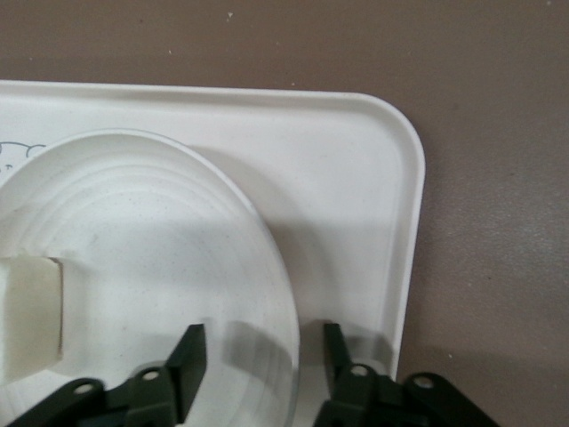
Prompt: The gripper needs to line up with the plate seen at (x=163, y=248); what side-to-side move does that take, in millimeters?
Response: 54mm left

Prompt: In the direction the fingers point, how far is the plate ahead of the jaws, in millimeters?
Response: 22mm

Prompt: Should the gripper go up or down in the onboard camera view so it's aimed squarely at the plate?
Response: up

